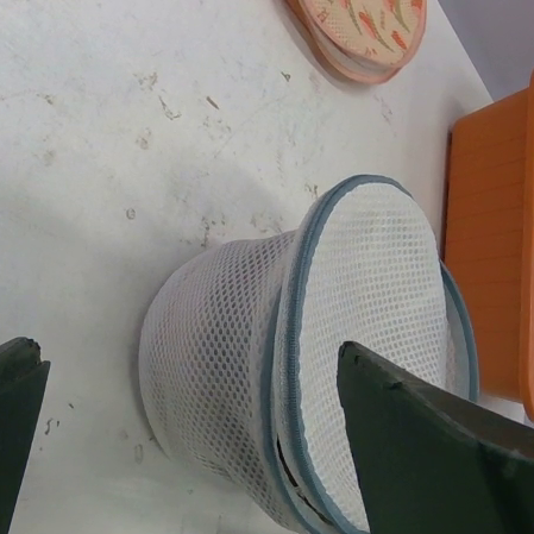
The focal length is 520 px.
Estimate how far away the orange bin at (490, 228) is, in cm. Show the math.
Physical span ≈ 32.4 cm
Edges: (523, 90), (523, 402)
Apparent span = 402 - 90 = 312 px
Distance from the camera = focal length × physical span / apparent span = 520 × 32.4 / 312 = 54.0 cm
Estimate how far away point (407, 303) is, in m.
0.257
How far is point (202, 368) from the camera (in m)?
0.235
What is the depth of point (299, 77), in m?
0.425
